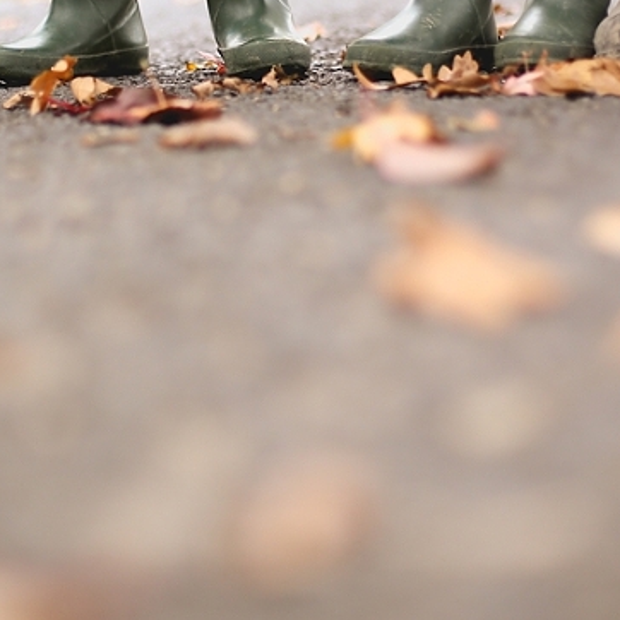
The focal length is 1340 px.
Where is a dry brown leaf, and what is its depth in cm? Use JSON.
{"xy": [463, 274], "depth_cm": 61.6}
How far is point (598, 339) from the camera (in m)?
0.586
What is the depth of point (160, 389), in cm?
57.6
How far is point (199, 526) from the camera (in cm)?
52.8
